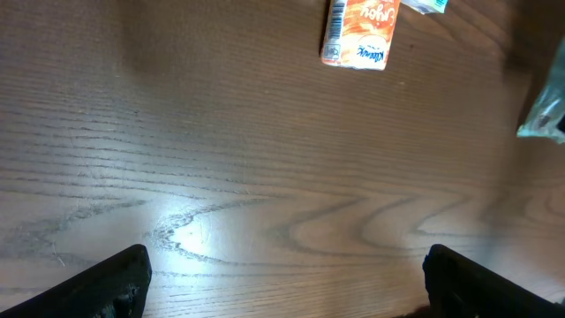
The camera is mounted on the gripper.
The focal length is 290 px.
Could you tell me how far to the left or right the orange box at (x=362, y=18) is from the fingers in millimeters?
61 to the right
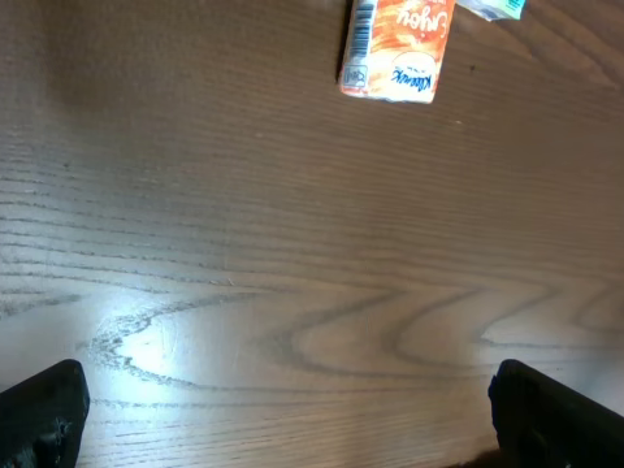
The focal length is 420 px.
Could you tell me how far to the left or right the orange box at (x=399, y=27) is from the fingers in millimeters?
61 to the right
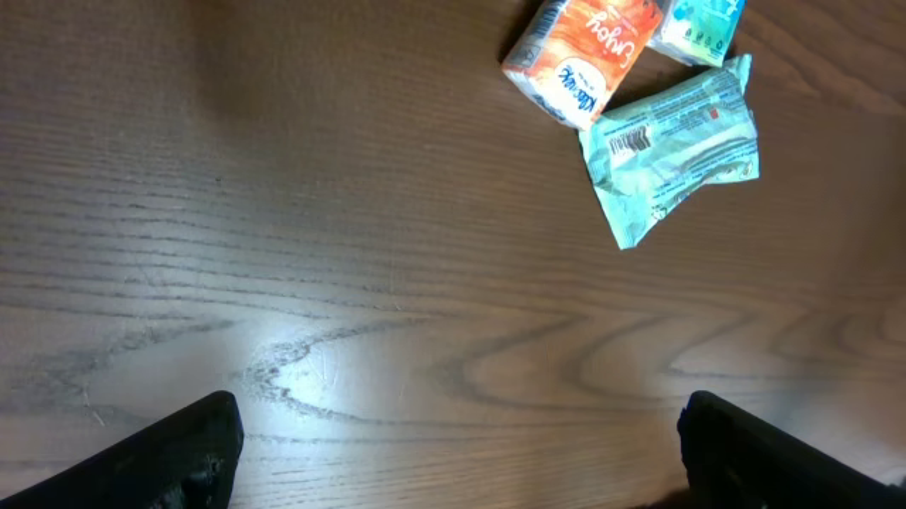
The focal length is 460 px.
Could you tell me how far to the left or right the orange box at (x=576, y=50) is from the fingers in millimeters?
58 to the right
